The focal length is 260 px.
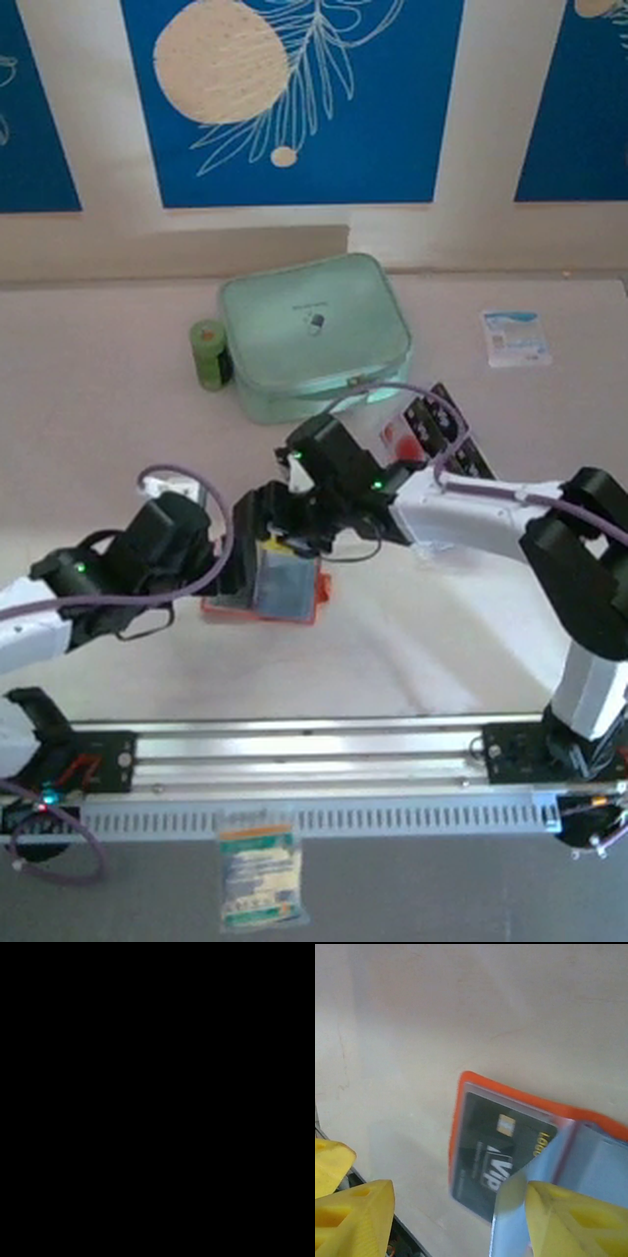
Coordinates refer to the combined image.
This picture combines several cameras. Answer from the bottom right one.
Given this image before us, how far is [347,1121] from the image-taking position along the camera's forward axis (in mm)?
393

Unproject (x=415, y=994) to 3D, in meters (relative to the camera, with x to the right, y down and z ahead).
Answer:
(-0.044, -0.082, 0.197)

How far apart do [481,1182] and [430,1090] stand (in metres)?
0.087

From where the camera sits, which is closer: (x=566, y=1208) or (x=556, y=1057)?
(x=566, y=1208)

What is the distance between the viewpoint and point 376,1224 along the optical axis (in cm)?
7.5

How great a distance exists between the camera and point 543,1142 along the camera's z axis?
0.421ft

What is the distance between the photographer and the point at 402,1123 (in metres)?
0.261

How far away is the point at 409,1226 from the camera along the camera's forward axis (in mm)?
313

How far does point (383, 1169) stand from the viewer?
331 millimetres

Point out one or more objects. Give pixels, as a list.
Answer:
- clear leaf (601, 1172)

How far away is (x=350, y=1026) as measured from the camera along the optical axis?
0.298m

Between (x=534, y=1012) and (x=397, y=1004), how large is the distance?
134 mm

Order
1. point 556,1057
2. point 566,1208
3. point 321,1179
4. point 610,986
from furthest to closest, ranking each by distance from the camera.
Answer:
point 321,1179 → point 556,1057 → point 610,986 → point 566,1208

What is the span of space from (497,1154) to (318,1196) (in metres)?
0.115

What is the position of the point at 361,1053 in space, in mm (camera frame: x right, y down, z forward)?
(-130, -56, 294)

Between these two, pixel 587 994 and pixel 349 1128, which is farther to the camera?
pixel 349 1128

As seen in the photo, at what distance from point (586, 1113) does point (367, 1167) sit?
0.341 metres

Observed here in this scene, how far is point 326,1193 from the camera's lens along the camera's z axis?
0.515ft
